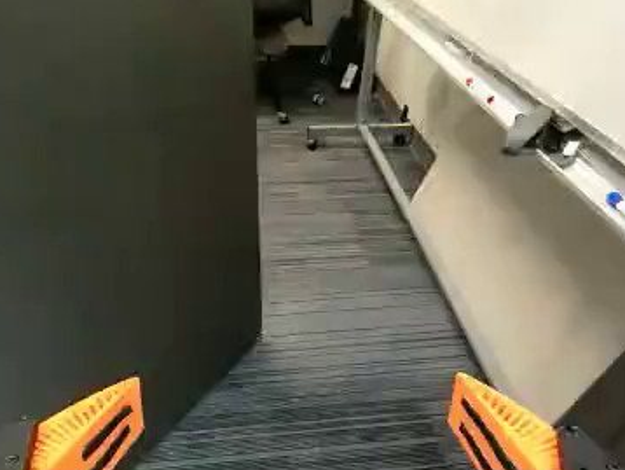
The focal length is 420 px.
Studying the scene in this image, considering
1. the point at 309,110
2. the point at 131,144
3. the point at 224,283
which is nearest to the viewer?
the point at 131,144

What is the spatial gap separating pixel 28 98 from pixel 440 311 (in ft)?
4.07

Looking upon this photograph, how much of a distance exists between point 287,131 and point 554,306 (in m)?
1.67

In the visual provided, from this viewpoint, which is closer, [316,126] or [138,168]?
[138,168]

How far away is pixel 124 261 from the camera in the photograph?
0.67m

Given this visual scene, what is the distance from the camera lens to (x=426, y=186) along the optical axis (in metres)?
1.71

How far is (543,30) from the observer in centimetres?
91.3

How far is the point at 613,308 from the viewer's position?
0.87 meters

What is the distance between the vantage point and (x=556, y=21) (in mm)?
881

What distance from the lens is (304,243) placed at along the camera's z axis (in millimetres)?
1609

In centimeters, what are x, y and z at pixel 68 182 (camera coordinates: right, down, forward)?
(-31.9, -6.8, 53.8)

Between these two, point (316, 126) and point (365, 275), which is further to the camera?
point (316, 126)

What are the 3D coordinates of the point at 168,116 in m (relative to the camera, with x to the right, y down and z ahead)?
(-0.221, -0.179, 0.652)

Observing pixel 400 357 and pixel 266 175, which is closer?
pixel 400 357

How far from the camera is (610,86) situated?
2.474ft

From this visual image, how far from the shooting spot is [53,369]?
60.5cm

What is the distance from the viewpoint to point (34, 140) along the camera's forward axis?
48.4 centimetres

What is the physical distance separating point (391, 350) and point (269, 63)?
2.06 metres

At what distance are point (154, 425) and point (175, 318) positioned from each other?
11.26 inches

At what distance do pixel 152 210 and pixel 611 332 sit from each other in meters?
0.93

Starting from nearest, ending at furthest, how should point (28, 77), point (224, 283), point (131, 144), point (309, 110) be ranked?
point (28, 77)
point (131, 144)
point (224, 283)
point (309, 110)

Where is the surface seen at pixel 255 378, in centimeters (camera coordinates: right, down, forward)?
(-16.0, 40.4, 112.5)

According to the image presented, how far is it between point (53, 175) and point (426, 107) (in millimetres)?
1785
